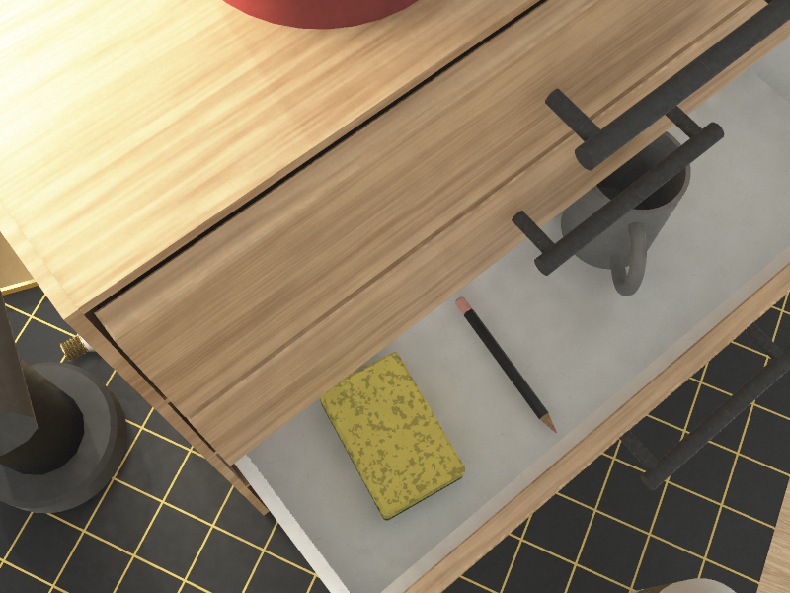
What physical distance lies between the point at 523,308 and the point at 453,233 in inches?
8.43

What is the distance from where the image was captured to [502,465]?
58.4 centimetres

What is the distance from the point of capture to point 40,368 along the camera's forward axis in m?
0.695

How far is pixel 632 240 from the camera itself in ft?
1.837

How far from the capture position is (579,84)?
379 millimetres

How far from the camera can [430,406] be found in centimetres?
59.8

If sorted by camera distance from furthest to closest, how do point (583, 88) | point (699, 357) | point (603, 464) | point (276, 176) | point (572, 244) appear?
point (603, 464) > point (699, 357) > point (572, 244) > point (583, 88) > point (276, 176)

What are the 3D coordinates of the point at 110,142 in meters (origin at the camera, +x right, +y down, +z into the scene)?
(-0.094, -0.051, 0.293)

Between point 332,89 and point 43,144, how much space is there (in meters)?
0.097

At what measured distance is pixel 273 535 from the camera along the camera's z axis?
68.3 centimetres

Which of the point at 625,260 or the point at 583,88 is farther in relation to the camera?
the point at 625,260

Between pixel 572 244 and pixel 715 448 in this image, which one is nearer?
pixel 572 244

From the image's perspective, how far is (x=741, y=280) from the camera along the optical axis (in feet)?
2.072

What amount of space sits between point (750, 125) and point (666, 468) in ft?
0.976

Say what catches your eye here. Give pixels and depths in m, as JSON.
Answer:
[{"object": "sponge", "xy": [392, 436], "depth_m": 0.566}]

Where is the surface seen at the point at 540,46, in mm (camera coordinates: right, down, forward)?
(53, -90, 322)

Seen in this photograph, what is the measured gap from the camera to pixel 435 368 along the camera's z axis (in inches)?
23.93

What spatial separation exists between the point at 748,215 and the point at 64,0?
1.657 ft
